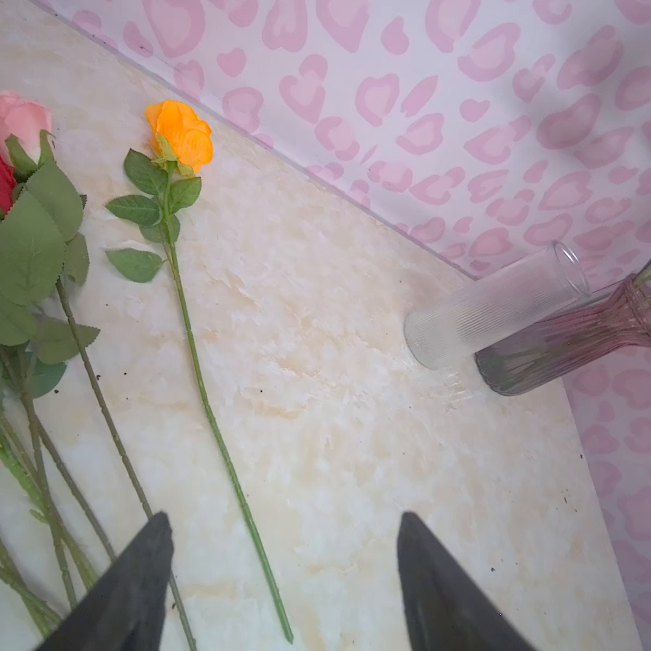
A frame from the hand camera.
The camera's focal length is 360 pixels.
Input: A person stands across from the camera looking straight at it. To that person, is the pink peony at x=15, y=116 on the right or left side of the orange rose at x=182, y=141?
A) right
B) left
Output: A
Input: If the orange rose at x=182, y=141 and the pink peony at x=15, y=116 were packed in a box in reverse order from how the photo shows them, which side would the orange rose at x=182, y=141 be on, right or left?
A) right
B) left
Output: B
